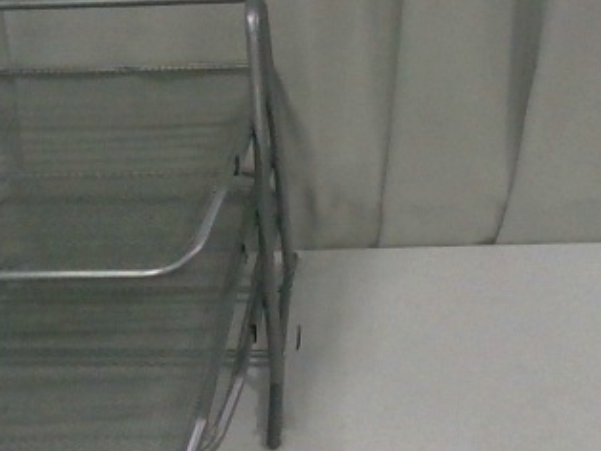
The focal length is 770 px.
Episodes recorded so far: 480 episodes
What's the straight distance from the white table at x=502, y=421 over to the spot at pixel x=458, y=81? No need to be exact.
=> approx. 12 inches
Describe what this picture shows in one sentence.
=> A metal mesh rack with a tubular frame stands on a pale flat surface in front of a light, draped curtain.
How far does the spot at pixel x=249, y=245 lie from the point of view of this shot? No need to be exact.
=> approx. 20 inches
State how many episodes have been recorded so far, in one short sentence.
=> So far, 480 episodes have been recorded.
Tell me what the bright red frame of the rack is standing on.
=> The rack's frame is silvery grey, not red, and it stands on a pale flat surface.
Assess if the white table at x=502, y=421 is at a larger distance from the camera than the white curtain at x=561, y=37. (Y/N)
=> N
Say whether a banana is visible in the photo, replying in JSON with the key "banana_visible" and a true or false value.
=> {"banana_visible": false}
